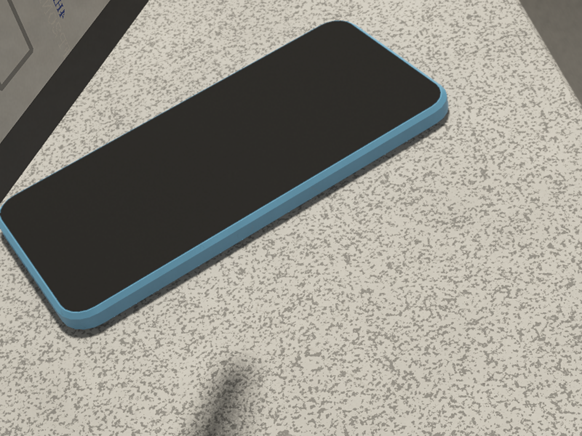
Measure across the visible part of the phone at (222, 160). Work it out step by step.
True size ≈ 15.6 cm
Edges: (31, 275), (398, 55)
Size in pixels = √((398 - 31)² + (275 - 55)²) = 428 px
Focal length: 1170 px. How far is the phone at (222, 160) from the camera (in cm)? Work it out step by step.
Depth = focal length × true size / size in pixels = 1170 × 15.6 / 428 = 42.6 cm
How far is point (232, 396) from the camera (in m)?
0.349
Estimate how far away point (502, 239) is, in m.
0.371
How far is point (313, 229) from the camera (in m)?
0.392
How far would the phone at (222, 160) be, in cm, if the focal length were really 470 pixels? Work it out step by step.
Depth = focal length × true size / size in pixels = 470 × 15.6 / 428 = 17.1 cm
